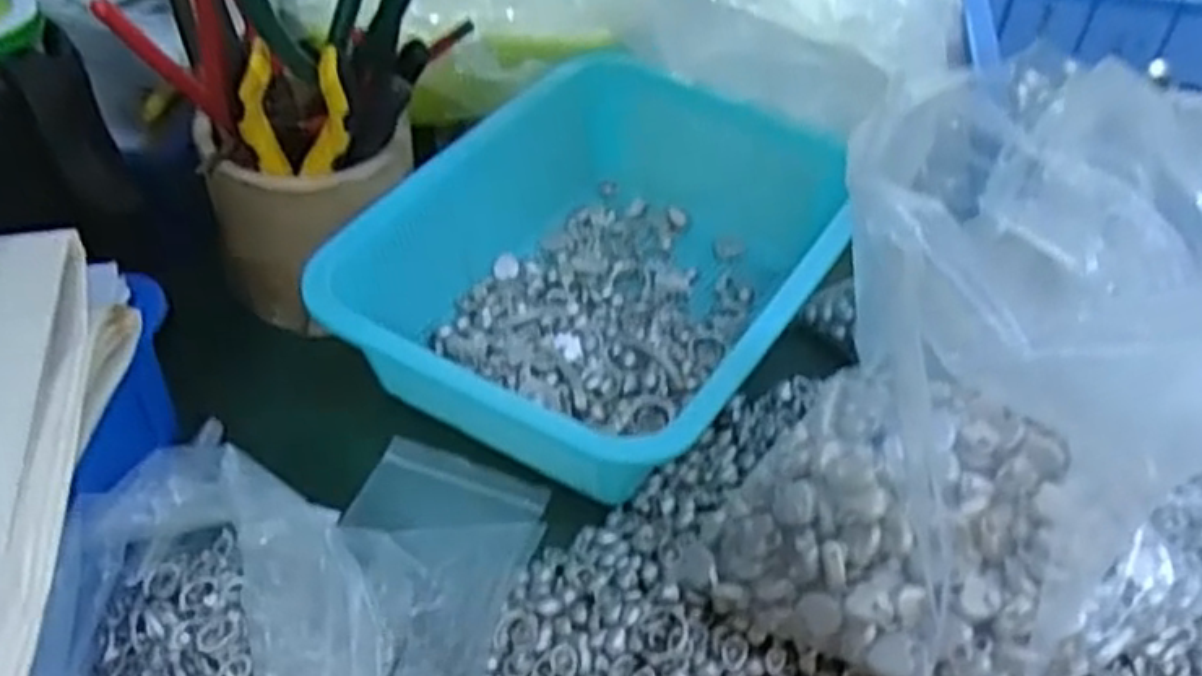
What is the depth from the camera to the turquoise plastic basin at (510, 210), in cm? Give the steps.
Opposite edges: (710, 92), (441, 421)
True size parallel to the image plane ≈ 21.8 cm
Apparent size = √((710 − 441)² + (421 − 92)²) = 425 px
Focal length ≈ 1040 px
Distance from the camera = focal length × true size / apparent size = 1040 × 21.8 / 425 = 53.3 cm
